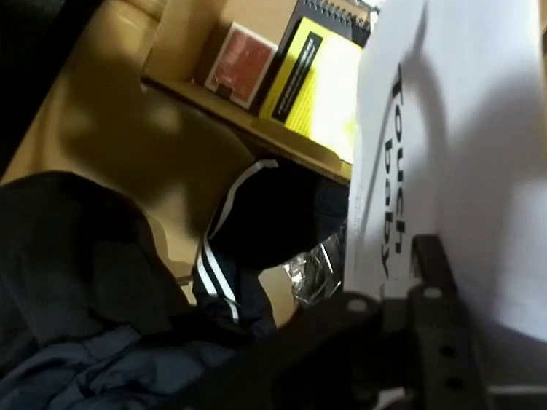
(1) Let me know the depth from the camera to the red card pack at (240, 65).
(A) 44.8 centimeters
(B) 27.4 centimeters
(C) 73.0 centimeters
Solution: C
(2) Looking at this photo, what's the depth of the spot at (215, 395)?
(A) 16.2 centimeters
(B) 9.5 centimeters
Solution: B
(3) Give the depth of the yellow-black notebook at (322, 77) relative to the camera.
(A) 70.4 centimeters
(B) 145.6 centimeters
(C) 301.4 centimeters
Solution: A
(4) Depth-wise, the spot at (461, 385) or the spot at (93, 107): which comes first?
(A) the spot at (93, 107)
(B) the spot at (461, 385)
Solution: B
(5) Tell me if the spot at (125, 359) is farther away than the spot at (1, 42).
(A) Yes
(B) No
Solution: B
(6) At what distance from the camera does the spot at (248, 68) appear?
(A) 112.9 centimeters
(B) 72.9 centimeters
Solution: B
